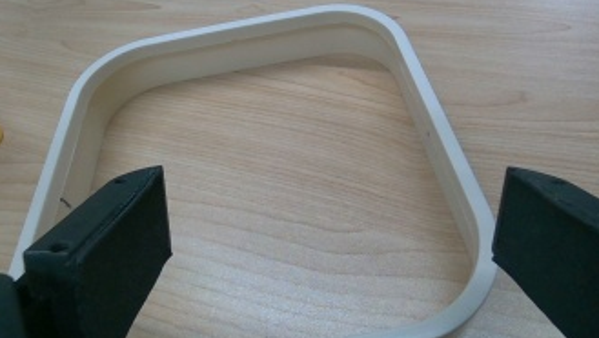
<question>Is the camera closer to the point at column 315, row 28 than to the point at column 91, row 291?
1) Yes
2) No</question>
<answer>2)</answer>
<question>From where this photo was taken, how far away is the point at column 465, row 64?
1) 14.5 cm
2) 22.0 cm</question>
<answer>2)</answer>
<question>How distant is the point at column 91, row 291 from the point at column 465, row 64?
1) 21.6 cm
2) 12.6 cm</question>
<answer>1)</answer>
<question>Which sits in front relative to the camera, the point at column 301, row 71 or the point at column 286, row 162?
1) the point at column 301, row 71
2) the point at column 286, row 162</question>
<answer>2)</answer>
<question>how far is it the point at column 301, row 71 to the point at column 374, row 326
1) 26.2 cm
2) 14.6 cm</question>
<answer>2)</answer>
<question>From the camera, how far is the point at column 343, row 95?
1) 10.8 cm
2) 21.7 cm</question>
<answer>2)</answer>
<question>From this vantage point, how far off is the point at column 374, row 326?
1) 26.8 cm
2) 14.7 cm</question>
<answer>2)</answer>
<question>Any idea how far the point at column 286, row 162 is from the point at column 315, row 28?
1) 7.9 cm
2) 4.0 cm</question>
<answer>1)</answer>
